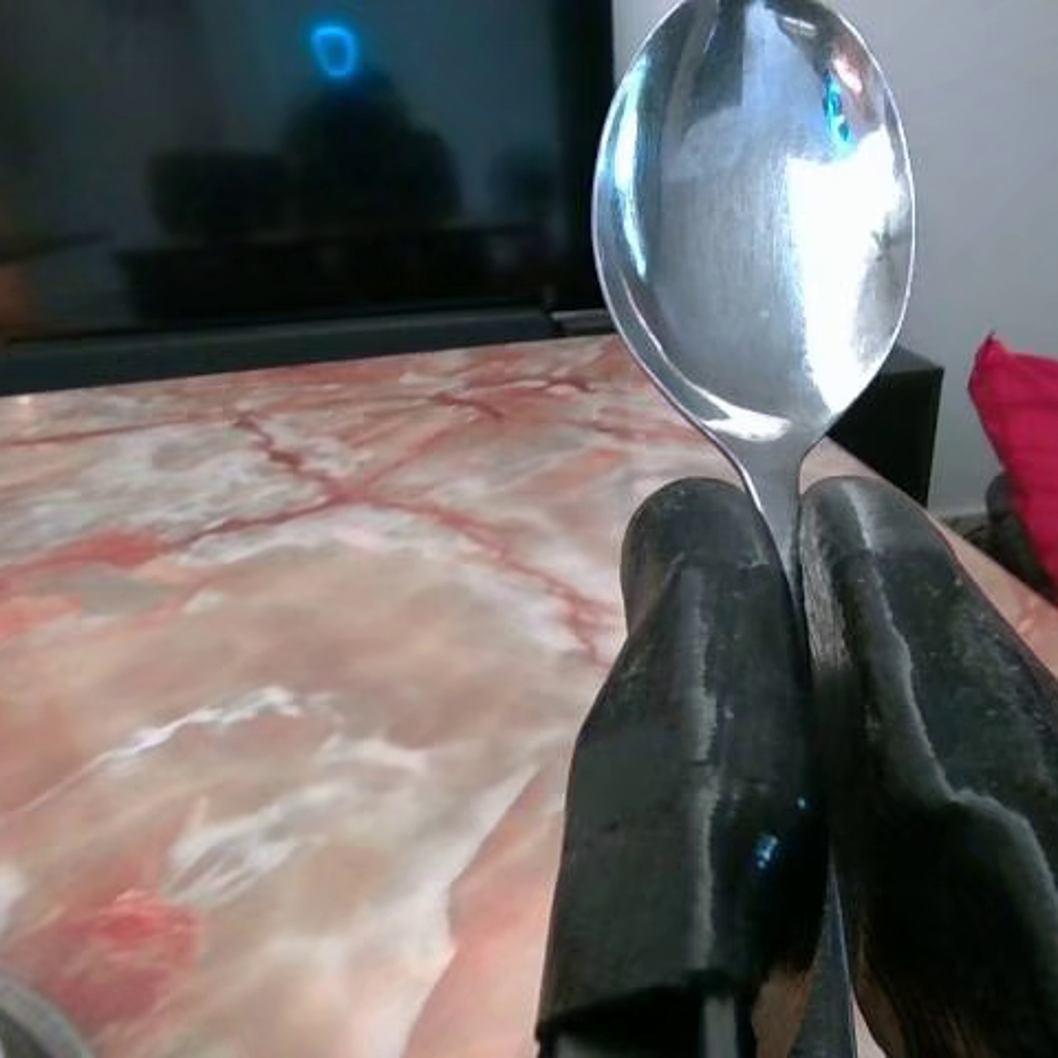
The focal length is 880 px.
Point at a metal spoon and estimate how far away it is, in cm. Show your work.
Position in the image: (750, 197)
Edge pixels: (607, 294), (907, 294)
Span in the image = 907 - 607 = 300 px
Actual span ≈ 3.9 cm
Distance from the camera = focal length × actual span / span in the image = 880 × 3.9 / 300 = 11.4 cm
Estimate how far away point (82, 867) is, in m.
0.261
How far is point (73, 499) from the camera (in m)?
0.523
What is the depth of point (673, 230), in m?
0.111
